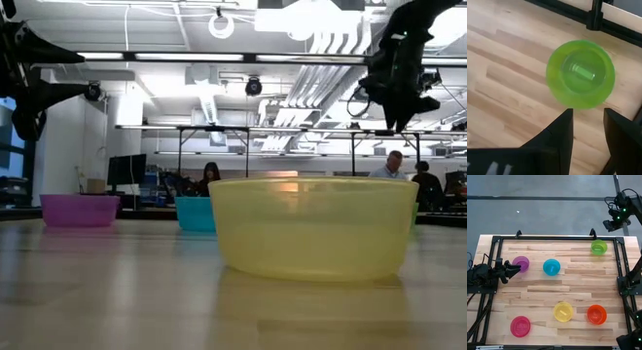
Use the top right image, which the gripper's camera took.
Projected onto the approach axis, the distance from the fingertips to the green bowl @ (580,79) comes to 20.9 cm.
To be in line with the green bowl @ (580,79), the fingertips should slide 0.1 cm to the left.
